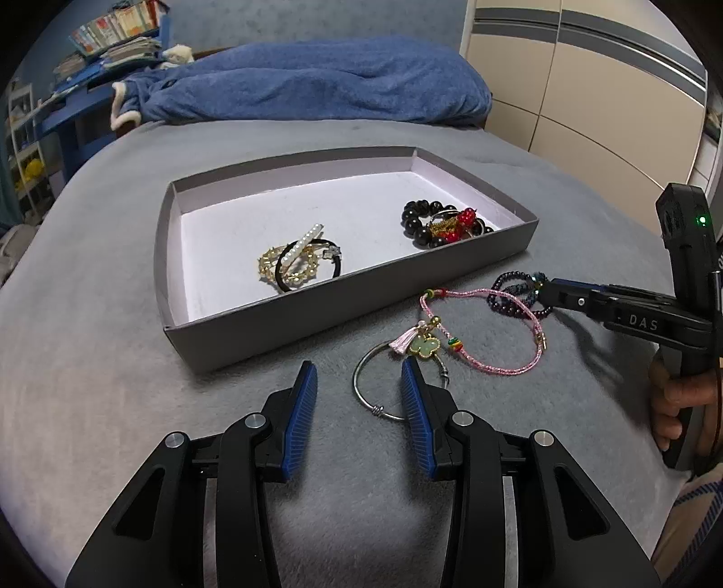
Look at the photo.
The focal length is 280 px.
the pearl hair clip observed depth (centimeters):
17.2
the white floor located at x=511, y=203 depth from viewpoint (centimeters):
No white floor in this image.
the shallow grey tray located at x=252, y=334 depth (from camera) (centimeters):
11.5
pink tassel (x, y):
x=402, y=340
